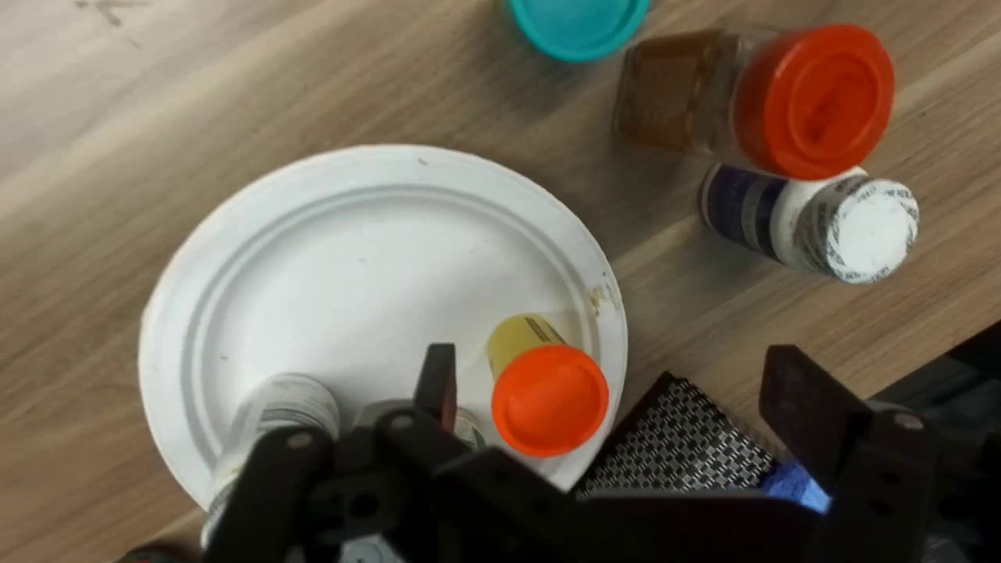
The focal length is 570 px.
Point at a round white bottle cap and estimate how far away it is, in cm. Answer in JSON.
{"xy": [856, 229], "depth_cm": 21.1}
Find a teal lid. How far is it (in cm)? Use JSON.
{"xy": [579, 30], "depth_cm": 19.9}
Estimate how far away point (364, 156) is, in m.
0.225
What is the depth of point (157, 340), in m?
0.235
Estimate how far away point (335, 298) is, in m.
0.263
